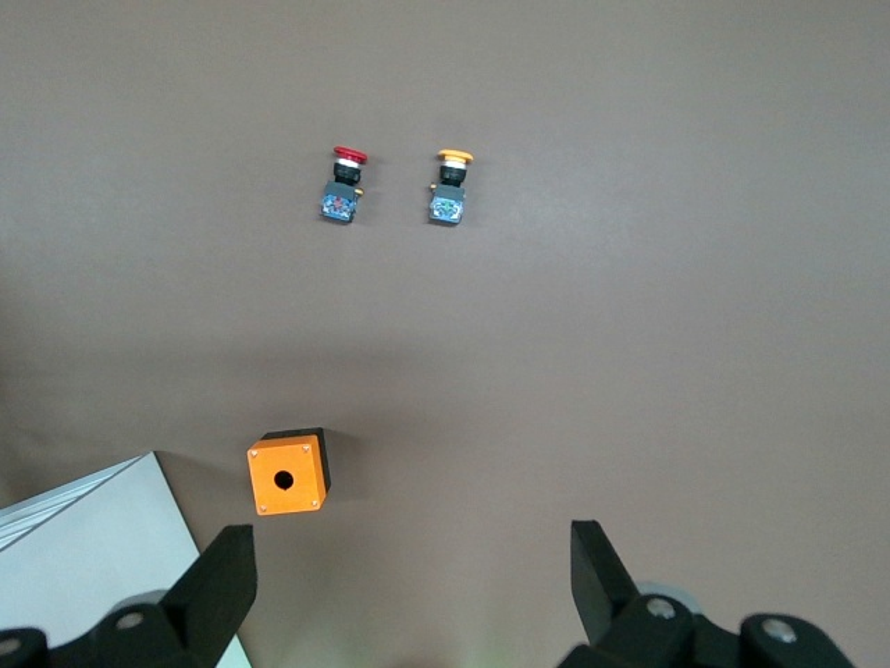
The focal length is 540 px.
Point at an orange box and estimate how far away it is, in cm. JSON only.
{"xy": [288, 459], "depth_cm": 59.1}
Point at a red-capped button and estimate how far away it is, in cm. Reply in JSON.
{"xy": [344, 152], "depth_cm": 58.2}
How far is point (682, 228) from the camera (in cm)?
62.3
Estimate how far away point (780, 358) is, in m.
0.64
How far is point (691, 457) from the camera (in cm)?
66.0
